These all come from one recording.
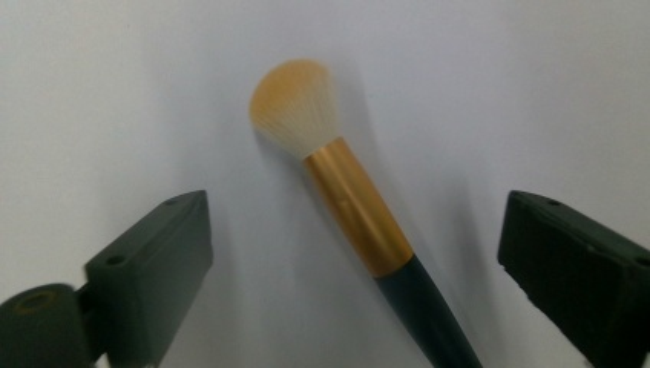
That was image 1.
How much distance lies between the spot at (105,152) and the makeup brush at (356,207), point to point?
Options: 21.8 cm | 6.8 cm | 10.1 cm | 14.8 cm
10.1 cm

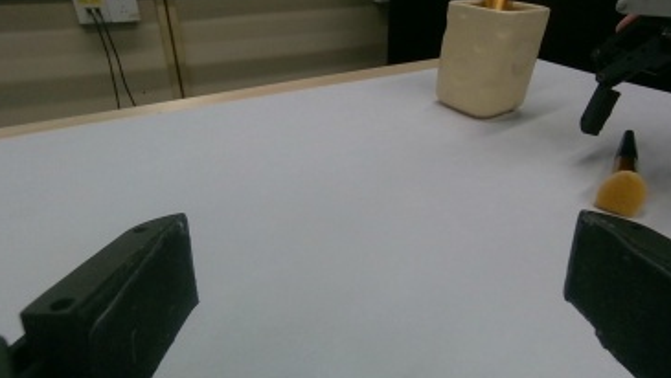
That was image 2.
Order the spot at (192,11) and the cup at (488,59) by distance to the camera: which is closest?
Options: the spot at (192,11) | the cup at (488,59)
the cup at (488,59)

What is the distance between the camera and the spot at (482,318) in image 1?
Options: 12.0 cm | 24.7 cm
12.0 cm

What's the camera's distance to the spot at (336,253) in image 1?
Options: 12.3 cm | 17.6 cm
12.3 cm

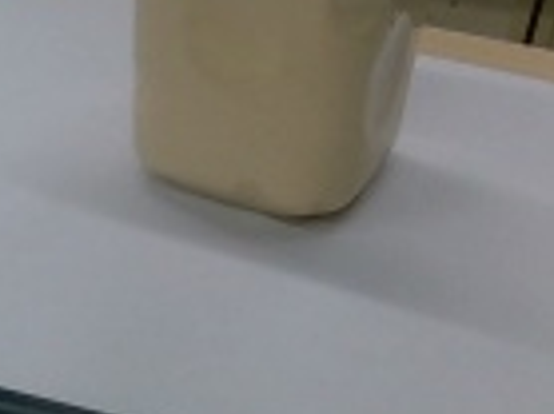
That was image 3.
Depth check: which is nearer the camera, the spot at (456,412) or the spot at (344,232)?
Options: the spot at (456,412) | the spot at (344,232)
the spot at (456,412)

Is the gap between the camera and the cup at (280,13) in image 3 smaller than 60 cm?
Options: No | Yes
Yes

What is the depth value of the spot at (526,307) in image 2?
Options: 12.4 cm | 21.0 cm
21.0 cm

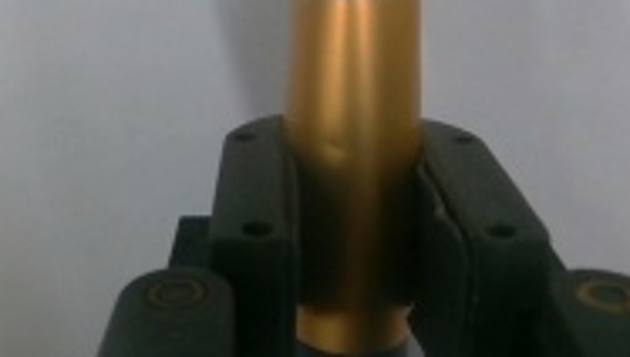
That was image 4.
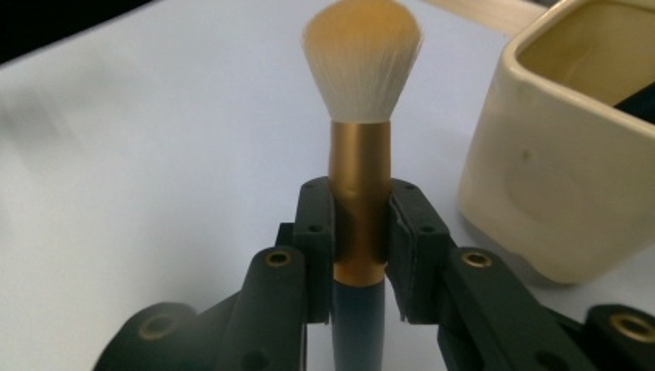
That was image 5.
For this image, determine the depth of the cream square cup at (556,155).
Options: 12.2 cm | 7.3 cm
12.2 cm

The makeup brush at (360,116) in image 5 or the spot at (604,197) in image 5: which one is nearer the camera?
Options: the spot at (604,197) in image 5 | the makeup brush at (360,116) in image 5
the makeup brush at (360,116) in image 5

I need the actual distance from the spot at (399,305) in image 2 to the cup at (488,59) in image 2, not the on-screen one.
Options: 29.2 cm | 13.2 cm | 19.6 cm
29.2 cm

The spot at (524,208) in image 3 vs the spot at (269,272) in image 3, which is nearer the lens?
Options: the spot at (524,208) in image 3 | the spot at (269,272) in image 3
the spot at (269,272) in image 3

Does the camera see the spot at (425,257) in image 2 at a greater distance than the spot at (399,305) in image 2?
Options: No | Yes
Yes

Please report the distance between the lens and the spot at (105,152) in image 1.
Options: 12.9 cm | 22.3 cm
12.9 cm

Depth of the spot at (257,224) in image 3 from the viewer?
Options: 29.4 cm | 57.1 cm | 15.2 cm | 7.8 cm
29.4 cm

